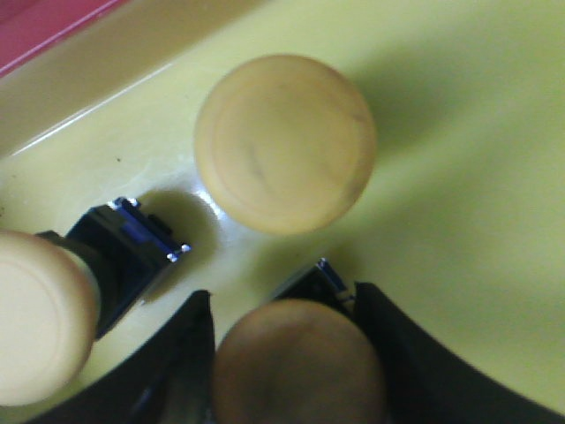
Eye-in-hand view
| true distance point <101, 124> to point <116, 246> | 0.060 m. |
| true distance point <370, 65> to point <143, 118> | 0.089 m. |
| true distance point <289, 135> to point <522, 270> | 0.123 m. |
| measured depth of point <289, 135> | 0.091 m. |
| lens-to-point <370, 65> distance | 0.164 m. |
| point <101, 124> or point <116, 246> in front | Point <116, 246>. |
